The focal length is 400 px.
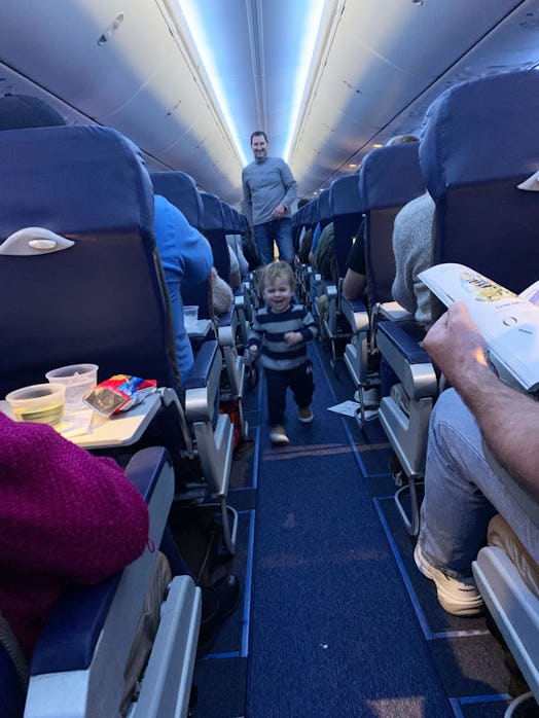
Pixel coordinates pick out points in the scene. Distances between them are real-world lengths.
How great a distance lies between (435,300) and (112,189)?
3.69ft

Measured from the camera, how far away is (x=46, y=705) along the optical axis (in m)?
0.49

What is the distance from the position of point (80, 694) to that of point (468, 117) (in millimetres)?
1603

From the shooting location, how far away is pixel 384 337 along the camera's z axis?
179 centimetres

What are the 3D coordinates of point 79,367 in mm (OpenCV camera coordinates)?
(-596, 27, 1243)

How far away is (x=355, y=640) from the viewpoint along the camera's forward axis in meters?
1.37

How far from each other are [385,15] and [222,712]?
5351 mm

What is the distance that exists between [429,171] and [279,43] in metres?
5.95

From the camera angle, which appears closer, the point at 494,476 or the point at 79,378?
the point at 494,476

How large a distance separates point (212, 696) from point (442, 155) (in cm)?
185

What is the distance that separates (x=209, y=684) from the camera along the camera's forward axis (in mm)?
1293

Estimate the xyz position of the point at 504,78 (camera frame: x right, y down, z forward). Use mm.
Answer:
(720, -859, 1213)

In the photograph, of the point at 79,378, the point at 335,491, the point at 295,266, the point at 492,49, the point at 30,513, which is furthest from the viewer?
the point at 295,266

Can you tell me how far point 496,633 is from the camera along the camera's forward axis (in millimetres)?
1267

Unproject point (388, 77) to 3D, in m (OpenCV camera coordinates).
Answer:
(1.51, -3.56, 5.02)

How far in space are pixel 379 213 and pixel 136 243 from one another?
1.49m

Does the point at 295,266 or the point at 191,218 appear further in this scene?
the point at 295,266

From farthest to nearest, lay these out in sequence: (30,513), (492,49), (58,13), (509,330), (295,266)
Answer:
(295,266), (492,49), (58,13), (509,330), (30,513)

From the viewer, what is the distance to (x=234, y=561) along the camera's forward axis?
175 centimetres

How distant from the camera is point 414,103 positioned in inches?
222

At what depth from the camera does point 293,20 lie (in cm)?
509

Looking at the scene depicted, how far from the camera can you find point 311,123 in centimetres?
927
